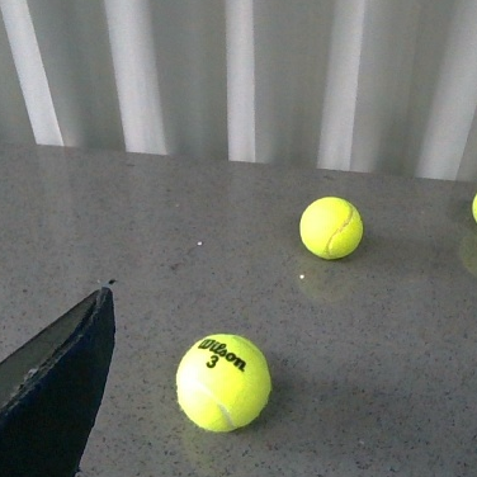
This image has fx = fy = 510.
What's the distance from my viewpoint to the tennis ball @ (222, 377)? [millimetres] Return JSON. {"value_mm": 348}
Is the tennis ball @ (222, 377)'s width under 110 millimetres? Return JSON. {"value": true}
